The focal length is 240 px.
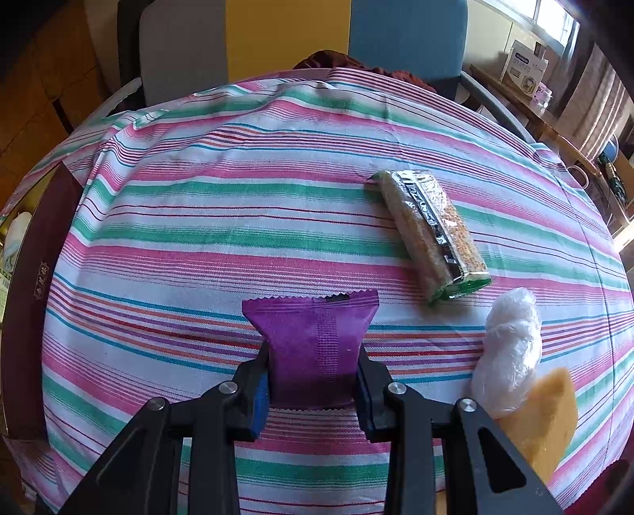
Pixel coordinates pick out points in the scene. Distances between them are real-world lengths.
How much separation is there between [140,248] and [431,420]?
0.642 ft

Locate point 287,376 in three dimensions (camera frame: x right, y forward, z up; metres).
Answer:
(-0.010, 0.092, -0.040)

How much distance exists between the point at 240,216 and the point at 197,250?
0.037 m

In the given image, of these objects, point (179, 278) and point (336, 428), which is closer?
point (336, 428)

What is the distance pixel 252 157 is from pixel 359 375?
186 mm

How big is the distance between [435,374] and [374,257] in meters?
0.082

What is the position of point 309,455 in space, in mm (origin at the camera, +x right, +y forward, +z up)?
(-1, 99, -90)

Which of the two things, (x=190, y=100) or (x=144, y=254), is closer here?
(x=144, y=254)

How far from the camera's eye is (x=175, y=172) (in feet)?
0.584

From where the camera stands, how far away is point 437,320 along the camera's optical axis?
13.3 cm

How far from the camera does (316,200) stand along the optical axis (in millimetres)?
168

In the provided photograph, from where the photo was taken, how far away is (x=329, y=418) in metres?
0.108

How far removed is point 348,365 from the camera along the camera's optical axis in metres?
0.091

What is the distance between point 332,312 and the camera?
97 mm

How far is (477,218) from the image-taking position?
171mm

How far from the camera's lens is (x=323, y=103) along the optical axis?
0.215 metres

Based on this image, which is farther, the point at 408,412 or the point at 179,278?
the point at 179,278

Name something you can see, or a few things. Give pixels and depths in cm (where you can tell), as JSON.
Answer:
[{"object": "long foil-and-clear snack bar", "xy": [429, 234]}, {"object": "striped cloth", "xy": [237, 179], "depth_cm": 17.5}, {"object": "crinkly purple pouch", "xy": [313, 340], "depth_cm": 9.3}, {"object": "yellow sponge wedge", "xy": [543, 420]}]
